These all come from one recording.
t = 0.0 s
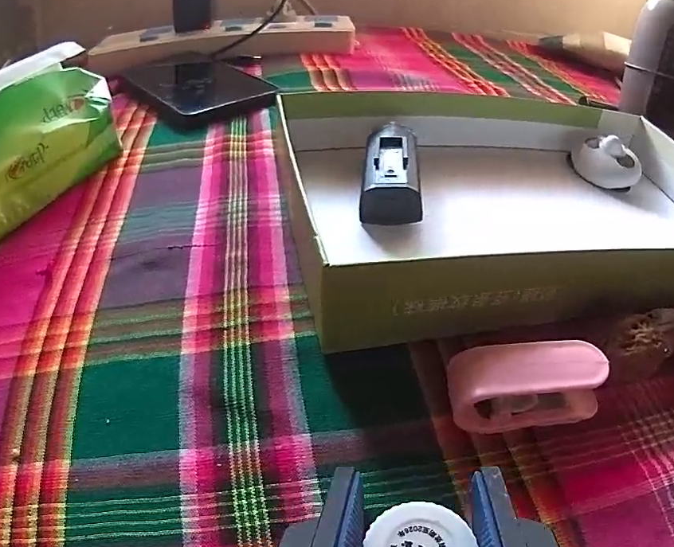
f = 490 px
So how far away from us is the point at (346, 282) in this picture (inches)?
around 5.5 inches
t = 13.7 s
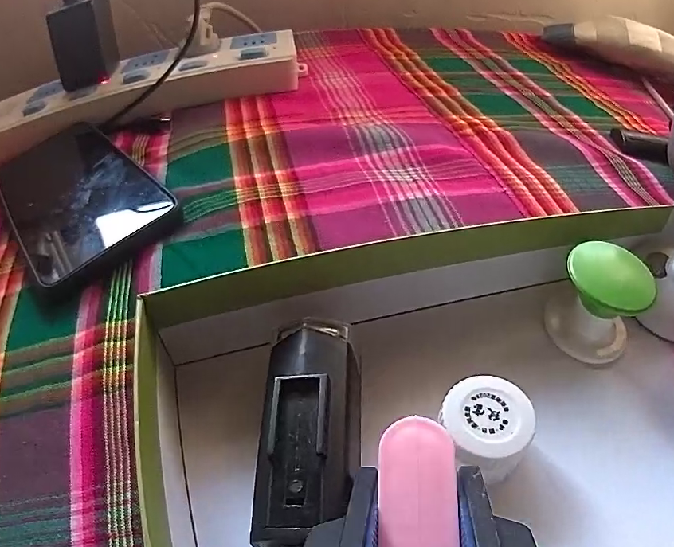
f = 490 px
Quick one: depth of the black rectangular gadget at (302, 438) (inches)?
around 4.7 inches
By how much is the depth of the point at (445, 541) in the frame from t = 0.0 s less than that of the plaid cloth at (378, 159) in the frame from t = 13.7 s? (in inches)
6.2 inches
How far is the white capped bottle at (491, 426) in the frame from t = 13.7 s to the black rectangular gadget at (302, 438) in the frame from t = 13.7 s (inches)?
around 2.0 inches
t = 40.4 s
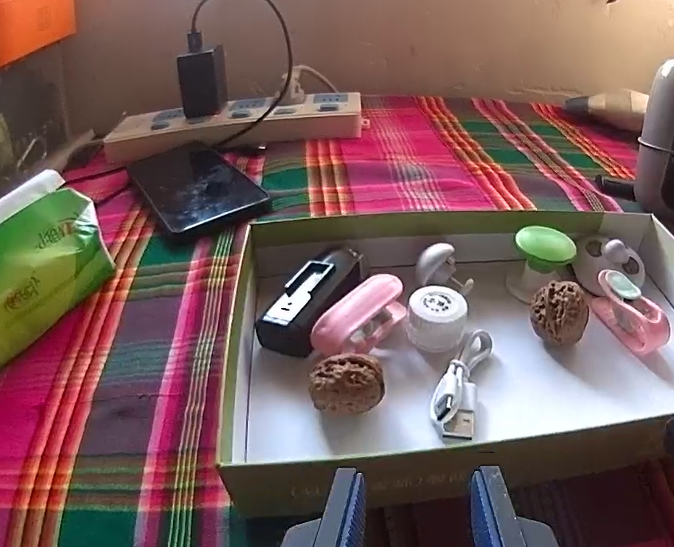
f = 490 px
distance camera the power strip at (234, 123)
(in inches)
around 17.2 inches
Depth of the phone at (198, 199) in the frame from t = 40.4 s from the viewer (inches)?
around 13.4 inches
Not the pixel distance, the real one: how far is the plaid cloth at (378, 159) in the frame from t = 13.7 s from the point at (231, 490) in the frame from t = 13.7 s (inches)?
around 7.0 inches
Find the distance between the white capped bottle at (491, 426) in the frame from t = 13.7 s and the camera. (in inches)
around 4.7 inches
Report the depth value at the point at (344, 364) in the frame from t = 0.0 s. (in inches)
around 6.1 inches
